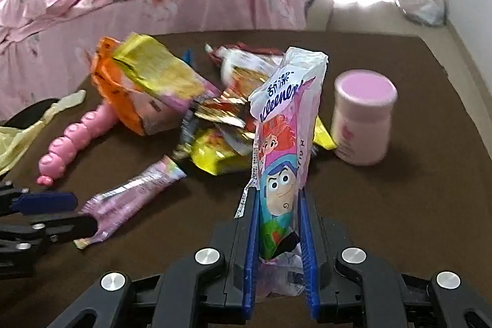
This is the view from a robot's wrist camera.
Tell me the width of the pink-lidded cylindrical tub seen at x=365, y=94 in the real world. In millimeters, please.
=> Around 48 millimeters across.
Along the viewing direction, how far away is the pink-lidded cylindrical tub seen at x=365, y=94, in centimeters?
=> 23.5 centimeters from the camera.
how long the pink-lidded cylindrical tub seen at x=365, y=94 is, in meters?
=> close to 0.083 meters
